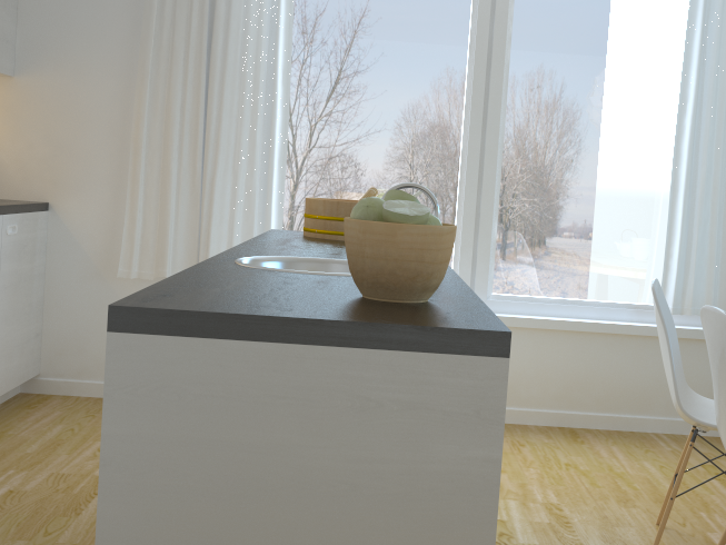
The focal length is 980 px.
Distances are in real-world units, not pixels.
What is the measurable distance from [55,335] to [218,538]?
368 centimetres

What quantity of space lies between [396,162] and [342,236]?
1590 mm

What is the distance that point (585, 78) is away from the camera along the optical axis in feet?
16.1

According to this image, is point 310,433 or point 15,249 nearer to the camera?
point 310,433

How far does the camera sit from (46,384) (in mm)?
4959

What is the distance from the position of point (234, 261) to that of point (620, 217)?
3.11 metres

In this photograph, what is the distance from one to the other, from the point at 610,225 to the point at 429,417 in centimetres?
370

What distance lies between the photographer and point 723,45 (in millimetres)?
4713

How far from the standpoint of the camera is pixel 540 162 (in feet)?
16.2

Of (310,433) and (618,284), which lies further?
(618,284)

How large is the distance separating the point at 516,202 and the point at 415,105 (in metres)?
0.71

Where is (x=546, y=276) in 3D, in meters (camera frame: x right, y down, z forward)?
(0.94, 0.02, 4.99)

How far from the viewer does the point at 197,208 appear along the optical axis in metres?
4.80

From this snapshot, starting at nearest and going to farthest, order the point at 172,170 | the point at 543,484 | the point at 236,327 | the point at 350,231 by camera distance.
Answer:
the point at 236,327, the point at 350,231, the point at 543,484, the point at 172,170

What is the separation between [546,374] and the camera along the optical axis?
195 inches

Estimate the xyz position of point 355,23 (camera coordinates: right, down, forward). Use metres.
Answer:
(-0.04, -1.24, 4.89)

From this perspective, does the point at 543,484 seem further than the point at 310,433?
Yes

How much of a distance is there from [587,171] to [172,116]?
208 cm

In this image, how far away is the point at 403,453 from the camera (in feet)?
4.89

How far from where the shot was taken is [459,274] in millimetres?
4964

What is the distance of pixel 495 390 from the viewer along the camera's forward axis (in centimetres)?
148

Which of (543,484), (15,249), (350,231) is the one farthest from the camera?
(15,249)

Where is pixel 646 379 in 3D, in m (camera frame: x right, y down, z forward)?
(1.43, 0.54, 4.94)
